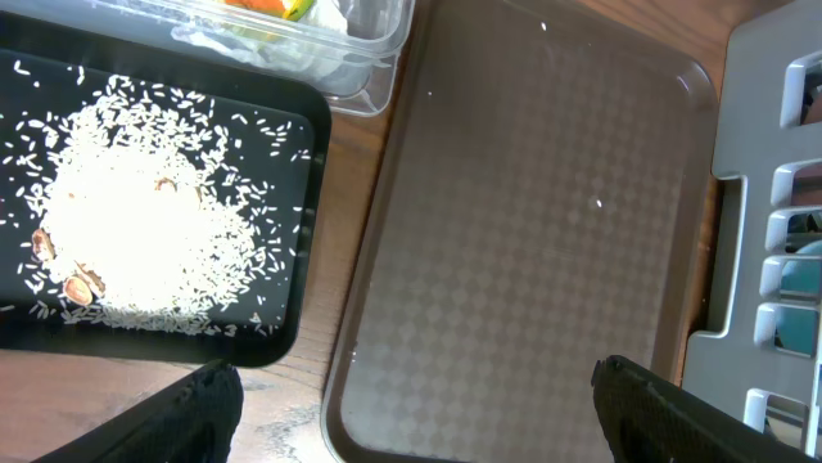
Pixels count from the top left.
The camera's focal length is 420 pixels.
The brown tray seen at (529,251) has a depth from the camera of 36 centimetres.
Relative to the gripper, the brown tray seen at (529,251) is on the right.
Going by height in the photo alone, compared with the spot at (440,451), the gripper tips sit higher.
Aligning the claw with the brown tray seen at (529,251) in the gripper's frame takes 10 centimetres to the right and 10 centimetres down.
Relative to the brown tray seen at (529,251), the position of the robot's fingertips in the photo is lower.
